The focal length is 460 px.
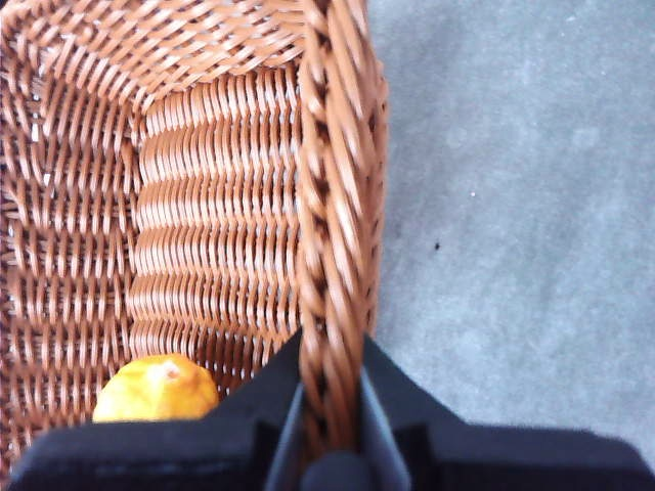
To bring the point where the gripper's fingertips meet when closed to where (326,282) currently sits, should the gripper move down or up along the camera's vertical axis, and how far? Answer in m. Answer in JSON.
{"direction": "up", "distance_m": 0.018}

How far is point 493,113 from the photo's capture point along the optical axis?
0.236 metres

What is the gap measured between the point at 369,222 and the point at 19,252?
7.64 inches

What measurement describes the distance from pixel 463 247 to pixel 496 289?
1.08 inches

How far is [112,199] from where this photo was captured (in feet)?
0.786

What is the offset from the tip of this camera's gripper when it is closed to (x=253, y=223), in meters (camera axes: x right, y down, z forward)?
(-0.034, -0.034, 0.058)

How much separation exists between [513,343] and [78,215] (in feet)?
0.724

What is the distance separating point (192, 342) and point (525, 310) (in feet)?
0.496

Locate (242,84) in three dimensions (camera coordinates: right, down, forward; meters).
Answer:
(-0.042, -0.071, 0.206)

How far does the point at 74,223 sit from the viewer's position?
229 millimetres

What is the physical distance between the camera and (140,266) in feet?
0.768

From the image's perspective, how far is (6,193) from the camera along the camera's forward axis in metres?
0.214

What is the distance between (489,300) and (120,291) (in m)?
0.184

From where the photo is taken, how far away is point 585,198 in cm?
20.7

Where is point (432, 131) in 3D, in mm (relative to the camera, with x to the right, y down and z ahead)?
(53, -62, 255)

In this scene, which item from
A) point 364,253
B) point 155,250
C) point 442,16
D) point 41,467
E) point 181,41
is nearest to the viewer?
point 41,467

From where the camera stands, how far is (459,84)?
0.818 ft

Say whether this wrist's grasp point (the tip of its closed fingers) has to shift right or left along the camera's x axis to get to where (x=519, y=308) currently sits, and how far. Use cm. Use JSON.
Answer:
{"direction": "right", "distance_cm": 8.6}

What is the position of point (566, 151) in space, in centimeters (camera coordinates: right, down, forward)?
(10.7, -4.3, 21.4)

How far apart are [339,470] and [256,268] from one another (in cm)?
11.8

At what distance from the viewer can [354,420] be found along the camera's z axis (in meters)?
0.091

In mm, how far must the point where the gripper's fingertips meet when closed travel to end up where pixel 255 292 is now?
60

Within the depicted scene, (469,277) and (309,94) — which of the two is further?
(469,277)

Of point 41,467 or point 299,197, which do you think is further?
point 299,197

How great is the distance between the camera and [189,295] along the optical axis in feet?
0.675

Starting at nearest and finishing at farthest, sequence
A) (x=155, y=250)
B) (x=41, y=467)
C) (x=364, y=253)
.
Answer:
(x=41, y=467)
(x=364, y=253)
(x=155, y=250)

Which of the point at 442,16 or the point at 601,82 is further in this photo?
the point at 442,16
